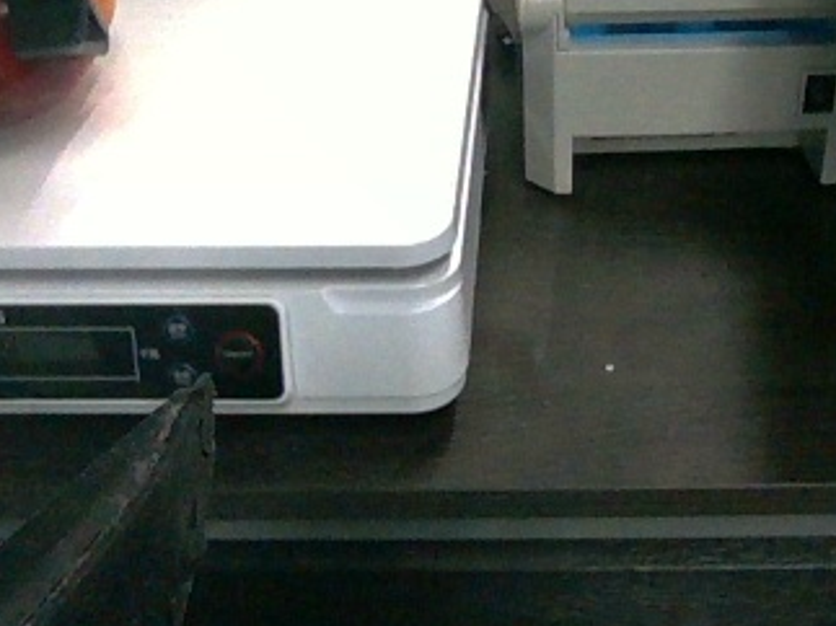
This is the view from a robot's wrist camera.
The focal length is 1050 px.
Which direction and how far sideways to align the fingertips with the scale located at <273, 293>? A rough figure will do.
The lateral move that lines the hand up with the scale located at <273, 293> is 0.10 metres left.
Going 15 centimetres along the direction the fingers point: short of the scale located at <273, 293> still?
yes
